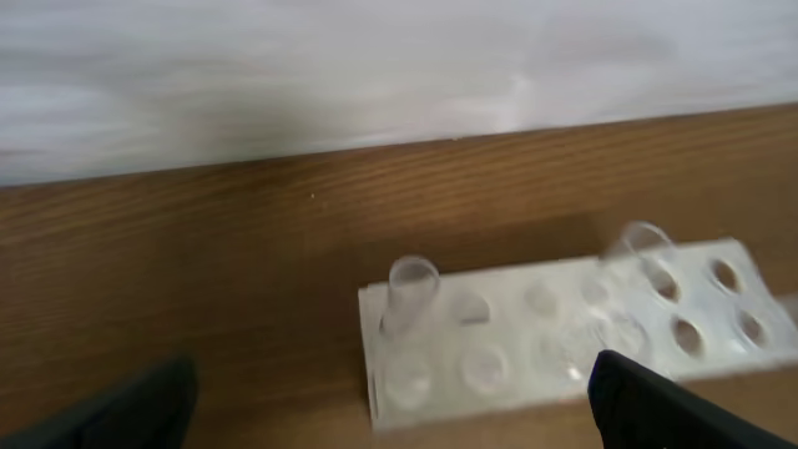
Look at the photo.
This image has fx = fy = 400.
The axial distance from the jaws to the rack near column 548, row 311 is 6.5 cm.
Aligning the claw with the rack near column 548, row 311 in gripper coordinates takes 6.3 cm right and 3.1 cm down.
